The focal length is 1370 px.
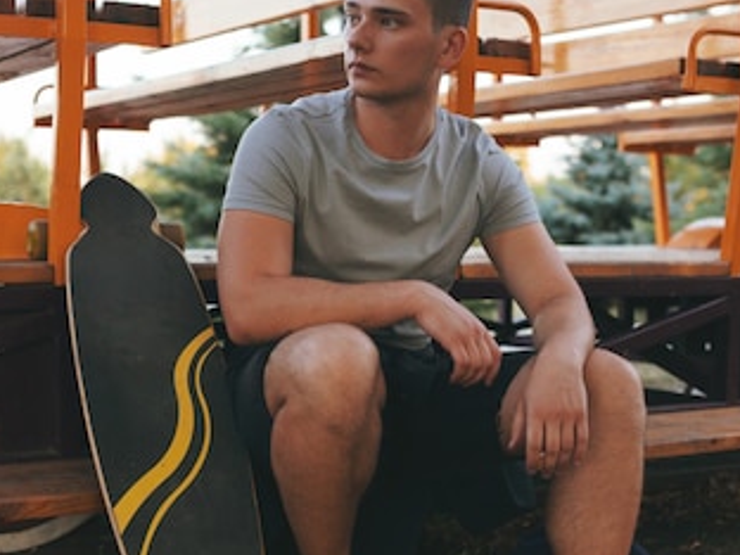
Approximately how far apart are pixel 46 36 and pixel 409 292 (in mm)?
1076

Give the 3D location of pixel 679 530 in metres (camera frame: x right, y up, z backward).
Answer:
(1.00, -0.81, -4.39)

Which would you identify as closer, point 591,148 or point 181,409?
point 181,409

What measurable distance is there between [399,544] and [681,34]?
153 inches

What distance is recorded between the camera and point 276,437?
8.92ft

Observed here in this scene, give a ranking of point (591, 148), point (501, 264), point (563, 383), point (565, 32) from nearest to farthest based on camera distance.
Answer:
point (563, 383), point (501, 264), point (565, 32), point (591, 148)

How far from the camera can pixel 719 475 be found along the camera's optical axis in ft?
16.6

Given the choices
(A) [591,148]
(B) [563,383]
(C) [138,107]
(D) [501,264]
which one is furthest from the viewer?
(A) [591,148]

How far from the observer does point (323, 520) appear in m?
2.75

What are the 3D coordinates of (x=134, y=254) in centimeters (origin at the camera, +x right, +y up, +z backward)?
(-56, 5, -322)

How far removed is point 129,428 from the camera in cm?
294

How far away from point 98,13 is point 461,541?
1819 millimetres

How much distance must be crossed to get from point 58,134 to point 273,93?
1397 millimetres

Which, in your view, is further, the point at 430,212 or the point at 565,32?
the point at 565,32

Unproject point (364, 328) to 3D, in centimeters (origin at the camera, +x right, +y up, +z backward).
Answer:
(-1, -11, -288)

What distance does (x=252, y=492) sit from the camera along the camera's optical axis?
116 inches

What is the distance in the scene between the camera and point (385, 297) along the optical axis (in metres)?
2.81

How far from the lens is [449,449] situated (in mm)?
2936

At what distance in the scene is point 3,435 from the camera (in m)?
3.39

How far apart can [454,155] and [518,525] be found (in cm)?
161

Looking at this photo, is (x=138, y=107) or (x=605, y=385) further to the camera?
(x=138, y=107)

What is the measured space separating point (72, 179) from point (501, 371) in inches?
44.1

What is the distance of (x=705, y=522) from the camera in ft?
14.8
